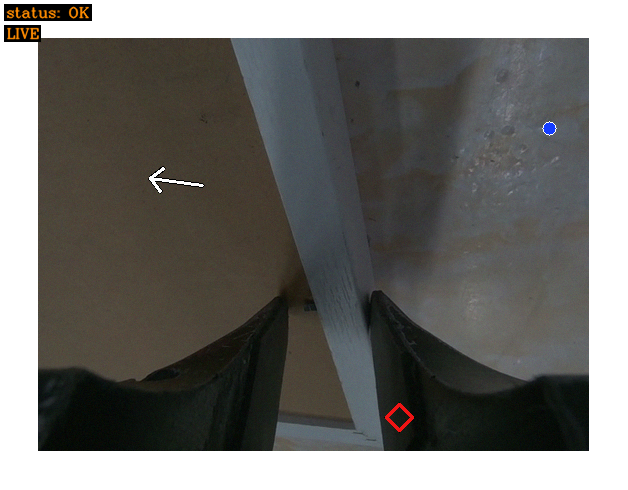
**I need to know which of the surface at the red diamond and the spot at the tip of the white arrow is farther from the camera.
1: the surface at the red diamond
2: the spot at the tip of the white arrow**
2

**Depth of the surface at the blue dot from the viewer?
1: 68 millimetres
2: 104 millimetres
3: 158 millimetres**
2

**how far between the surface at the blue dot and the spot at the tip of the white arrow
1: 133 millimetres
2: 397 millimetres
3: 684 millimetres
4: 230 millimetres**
1

